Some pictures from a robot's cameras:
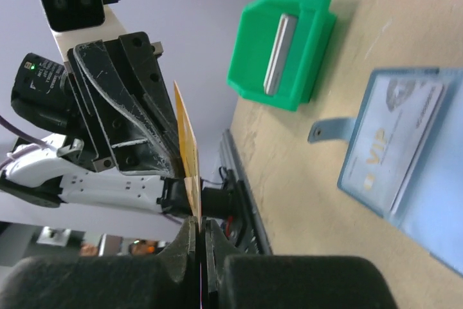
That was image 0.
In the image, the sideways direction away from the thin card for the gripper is left.
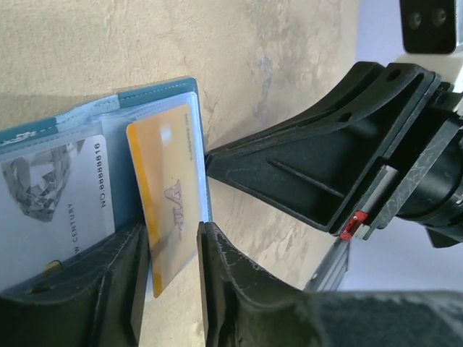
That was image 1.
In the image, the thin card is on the left.
